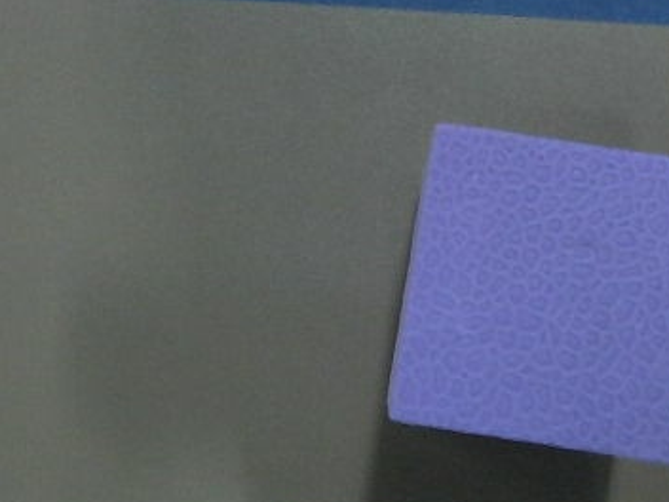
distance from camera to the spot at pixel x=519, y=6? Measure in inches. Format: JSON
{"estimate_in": 9.4}
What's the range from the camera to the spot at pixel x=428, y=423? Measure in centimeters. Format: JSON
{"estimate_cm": 17.1}
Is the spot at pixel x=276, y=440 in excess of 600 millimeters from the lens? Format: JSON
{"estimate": false}
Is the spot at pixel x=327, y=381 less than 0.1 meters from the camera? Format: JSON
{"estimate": false}
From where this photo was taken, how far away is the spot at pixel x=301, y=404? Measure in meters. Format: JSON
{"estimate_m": 0.231}
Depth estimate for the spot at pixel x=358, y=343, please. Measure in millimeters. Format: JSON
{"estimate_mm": 232}
